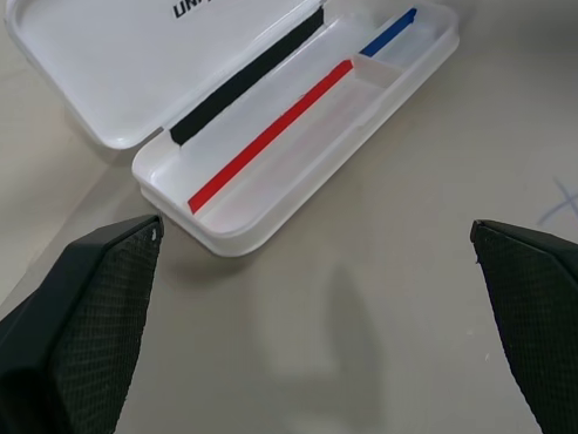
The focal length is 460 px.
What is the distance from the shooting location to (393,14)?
29.2 cm

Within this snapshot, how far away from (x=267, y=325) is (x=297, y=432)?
0.045m

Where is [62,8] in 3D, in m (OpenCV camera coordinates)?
(-0.105, -0.096, 0.209)

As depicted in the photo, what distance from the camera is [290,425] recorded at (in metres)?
0.172

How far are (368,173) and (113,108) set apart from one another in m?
0.137

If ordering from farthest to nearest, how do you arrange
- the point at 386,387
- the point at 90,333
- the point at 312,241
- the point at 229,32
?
the point at 229,32 > the point at 312,241 > the point at 386,387 > the point at 90,333

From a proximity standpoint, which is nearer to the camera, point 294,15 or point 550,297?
point 550,297

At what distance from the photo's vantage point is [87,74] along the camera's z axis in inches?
8.92

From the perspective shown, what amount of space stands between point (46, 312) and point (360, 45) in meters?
0.271

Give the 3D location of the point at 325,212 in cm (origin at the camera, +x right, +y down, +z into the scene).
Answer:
(1.7, -0.2, 22.2)

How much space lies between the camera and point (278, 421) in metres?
0.173

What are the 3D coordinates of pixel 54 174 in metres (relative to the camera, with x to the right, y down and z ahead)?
(-0.153, -0.028, 0.300)

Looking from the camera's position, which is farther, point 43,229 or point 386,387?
point 43,229

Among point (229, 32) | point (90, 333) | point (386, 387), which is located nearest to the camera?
point (90, 333)

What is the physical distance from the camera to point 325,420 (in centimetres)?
17.0

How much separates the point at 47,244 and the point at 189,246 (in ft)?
0.307

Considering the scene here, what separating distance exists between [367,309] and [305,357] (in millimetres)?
32

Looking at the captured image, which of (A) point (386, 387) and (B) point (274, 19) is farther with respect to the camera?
(B) point (274, 19)

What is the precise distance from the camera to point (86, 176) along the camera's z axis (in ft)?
0.952

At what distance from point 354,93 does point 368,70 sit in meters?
0.016

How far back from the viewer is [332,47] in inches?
11.73

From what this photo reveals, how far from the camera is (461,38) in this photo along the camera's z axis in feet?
0.881

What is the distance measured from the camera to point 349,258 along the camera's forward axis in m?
0.206
